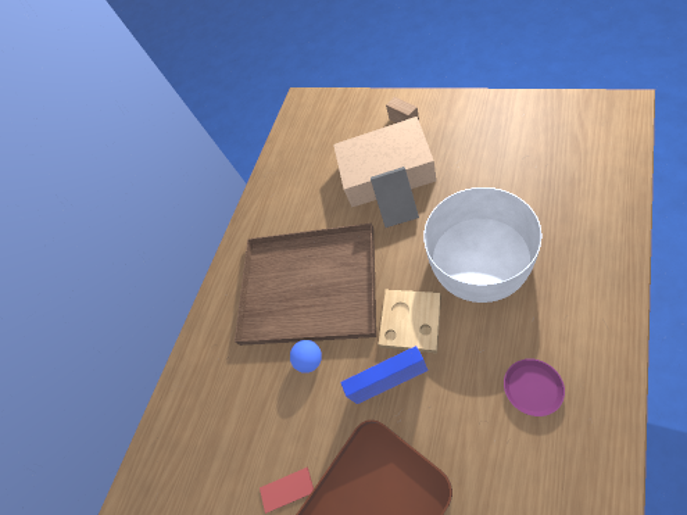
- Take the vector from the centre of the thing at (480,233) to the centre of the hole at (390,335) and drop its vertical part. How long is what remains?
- 164 mm
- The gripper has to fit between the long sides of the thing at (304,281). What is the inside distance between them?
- 168 mm
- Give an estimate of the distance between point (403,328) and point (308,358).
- 130 mm
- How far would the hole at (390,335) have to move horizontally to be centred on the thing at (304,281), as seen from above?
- 152 mm
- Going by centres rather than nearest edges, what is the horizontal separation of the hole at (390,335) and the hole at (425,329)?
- 46 mm
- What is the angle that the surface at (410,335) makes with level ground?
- 0 deg
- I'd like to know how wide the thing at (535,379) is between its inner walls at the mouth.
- 62 mm
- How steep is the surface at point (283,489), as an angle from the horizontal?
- 0 deg
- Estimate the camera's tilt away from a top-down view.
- 31 deg
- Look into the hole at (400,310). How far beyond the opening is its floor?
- 3 mm
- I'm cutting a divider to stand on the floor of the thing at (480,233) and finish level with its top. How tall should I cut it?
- 70 mm
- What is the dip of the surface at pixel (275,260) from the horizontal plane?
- 0 deg
